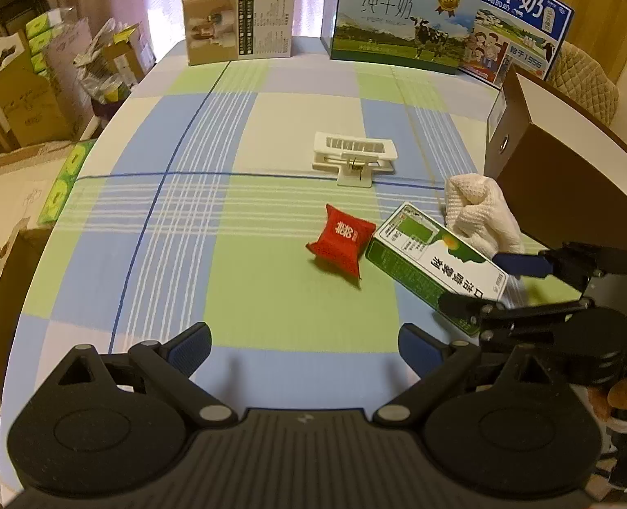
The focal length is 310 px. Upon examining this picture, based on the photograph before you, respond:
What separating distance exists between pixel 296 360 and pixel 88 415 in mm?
161

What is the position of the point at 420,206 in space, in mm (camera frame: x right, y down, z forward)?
(107, -48, 289)

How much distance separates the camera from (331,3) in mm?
391

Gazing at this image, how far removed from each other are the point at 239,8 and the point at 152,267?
418 millimetres

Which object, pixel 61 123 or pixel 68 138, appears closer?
pixel 61 123

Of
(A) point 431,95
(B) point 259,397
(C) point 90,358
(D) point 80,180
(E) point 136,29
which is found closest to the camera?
(C) point 90,358

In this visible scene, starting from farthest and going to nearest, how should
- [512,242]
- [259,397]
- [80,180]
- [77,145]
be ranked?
[77,145] > [80,180] > [512,242] > [259,397]

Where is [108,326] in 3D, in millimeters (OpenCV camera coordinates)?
(-158, 57, 193)

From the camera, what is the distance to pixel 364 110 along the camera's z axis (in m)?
0.375

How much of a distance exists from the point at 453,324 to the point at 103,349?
274 mm

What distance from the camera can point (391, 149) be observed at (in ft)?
0.962

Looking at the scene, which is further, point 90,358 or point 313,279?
point 313,279

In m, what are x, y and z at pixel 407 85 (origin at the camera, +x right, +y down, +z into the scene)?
(0.158, -0.281, 0.436)

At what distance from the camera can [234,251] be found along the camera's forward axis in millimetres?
242

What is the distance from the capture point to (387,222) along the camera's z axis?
0.235 meters

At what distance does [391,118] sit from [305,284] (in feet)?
0.894

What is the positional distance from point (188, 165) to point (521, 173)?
1.112 ft

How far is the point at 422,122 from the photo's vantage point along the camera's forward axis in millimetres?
377

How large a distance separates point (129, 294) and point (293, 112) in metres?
0.285

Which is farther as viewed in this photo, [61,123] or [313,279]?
[61,123]

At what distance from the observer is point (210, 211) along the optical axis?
0.861 ft

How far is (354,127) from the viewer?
350 mm

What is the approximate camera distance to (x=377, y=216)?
0.276 meters
